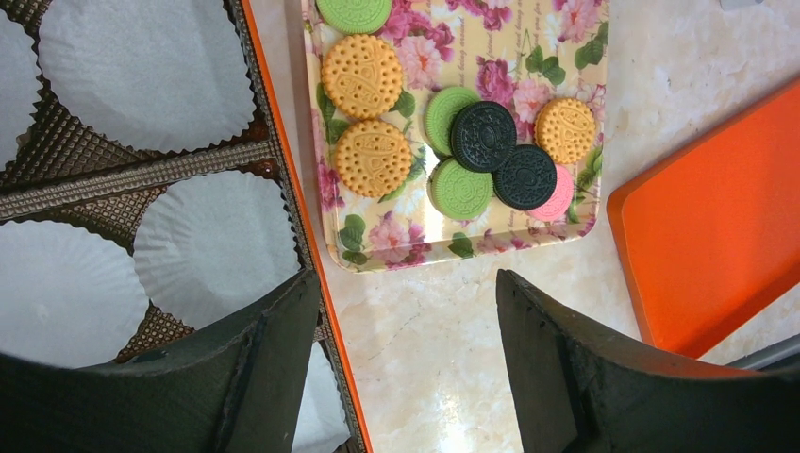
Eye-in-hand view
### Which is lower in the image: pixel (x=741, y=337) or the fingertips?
Pixel (x=741, y=337).

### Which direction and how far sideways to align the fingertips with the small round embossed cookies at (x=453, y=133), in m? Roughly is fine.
0.03 m right.

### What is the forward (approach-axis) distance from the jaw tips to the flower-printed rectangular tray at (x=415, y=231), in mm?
About 100 mm.

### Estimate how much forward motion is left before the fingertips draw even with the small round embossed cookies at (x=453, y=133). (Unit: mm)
About 131 mm.

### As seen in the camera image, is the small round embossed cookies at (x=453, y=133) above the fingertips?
Yes.

